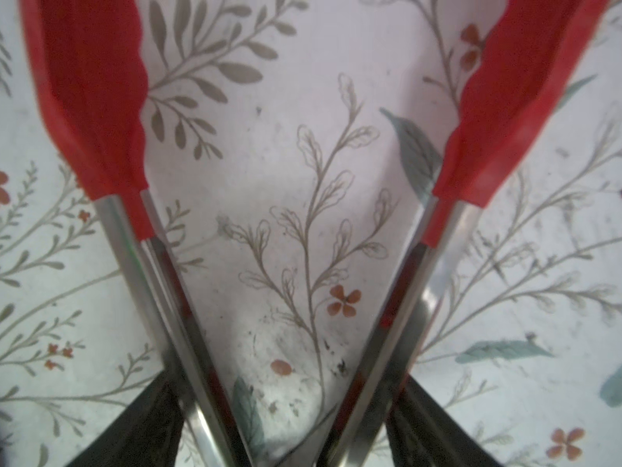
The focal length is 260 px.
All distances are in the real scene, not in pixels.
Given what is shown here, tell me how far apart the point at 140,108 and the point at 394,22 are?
8.3cm

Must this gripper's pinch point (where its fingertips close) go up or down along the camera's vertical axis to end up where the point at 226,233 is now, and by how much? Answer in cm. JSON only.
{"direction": "up", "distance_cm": 4.8}

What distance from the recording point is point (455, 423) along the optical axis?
0.07m

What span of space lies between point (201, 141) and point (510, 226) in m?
0.11

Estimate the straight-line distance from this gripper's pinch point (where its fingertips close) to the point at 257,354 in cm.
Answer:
1.1

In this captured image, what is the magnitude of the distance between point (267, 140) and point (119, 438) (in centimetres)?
8.4

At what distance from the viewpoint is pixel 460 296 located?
100 mm

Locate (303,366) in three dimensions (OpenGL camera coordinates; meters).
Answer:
(-0.003, -0.046, -0.099)

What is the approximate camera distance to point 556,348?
0.350ft

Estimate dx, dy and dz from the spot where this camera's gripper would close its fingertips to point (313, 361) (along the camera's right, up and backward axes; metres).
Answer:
(0.011, 0.004, -0.004)

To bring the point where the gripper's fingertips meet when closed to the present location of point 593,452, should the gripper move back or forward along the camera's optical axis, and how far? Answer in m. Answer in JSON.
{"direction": "forward", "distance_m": 0.020}

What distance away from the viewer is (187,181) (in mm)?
84

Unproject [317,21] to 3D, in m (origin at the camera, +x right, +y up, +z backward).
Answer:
(0.002, 0.062, -0.080)

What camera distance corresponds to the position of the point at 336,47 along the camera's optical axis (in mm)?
82

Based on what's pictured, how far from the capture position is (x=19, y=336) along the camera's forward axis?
87 mm

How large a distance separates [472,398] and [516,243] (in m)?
0.06

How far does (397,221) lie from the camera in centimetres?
9.3

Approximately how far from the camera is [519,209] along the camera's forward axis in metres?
0.10

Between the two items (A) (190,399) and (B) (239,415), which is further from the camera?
(B) (239,415)

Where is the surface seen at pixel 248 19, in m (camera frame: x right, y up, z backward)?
(-0.020, 0.062, -0.078)

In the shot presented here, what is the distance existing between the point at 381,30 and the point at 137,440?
128mm

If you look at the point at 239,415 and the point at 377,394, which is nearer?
the point at 377,394

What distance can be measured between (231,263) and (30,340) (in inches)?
3.17

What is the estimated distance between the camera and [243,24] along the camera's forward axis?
0.08 meters
